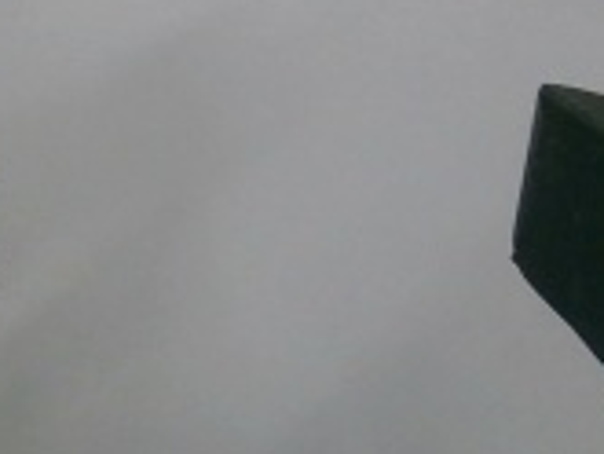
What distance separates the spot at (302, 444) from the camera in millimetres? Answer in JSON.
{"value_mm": 176}
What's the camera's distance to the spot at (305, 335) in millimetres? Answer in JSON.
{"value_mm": 184}
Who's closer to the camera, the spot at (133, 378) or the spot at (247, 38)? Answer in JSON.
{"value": "spot at (133, 378)"}
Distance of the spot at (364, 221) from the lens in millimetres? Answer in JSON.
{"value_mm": 197}
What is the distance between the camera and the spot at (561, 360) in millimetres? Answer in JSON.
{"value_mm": 207}
